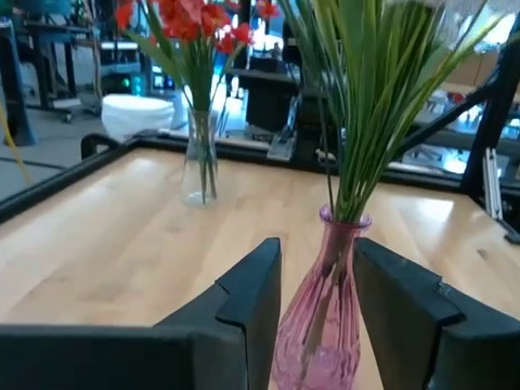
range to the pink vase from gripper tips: 164 mm
